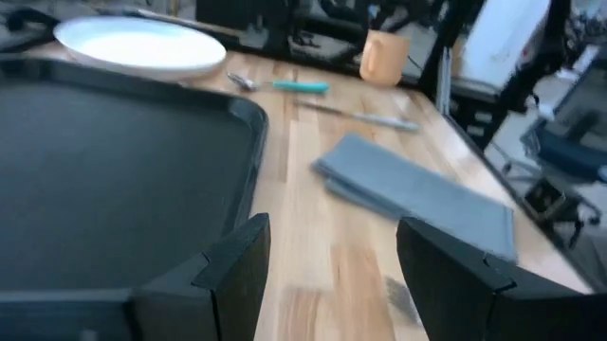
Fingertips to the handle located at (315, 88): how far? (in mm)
About 343mm straight-line.

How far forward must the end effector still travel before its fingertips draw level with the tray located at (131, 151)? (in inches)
Still 6.6in.

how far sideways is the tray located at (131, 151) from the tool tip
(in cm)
About 16.8cm left, I think.

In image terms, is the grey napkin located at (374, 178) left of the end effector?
No

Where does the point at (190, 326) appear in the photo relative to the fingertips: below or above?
The point at (190, 326) appears below the fingertips in the photo.

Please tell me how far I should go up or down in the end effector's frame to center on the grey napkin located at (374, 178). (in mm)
Go 55mm down.

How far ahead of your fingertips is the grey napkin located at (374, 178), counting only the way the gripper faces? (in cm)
19.2cm in the pointing direction.

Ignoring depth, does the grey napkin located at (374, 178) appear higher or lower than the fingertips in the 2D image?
In the 2D image, the grey napkin located at (374, 178) appears higher than the fingertips.

